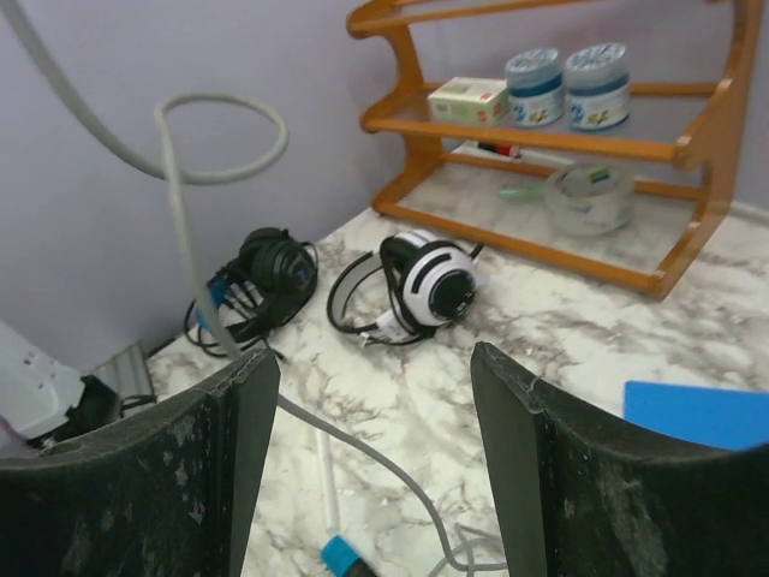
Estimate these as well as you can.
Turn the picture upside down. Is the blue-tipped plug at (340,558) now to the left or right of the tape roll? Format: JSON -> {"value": "right"}
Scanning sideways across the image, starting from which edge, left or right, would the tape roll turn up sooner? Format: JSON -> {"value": "right"}
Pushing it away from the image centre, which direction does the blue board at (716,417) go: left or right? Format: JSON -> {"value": "right"}
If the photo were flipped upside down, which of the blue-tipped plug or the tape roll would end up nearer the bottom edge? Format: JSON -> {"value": "the tape roll"}
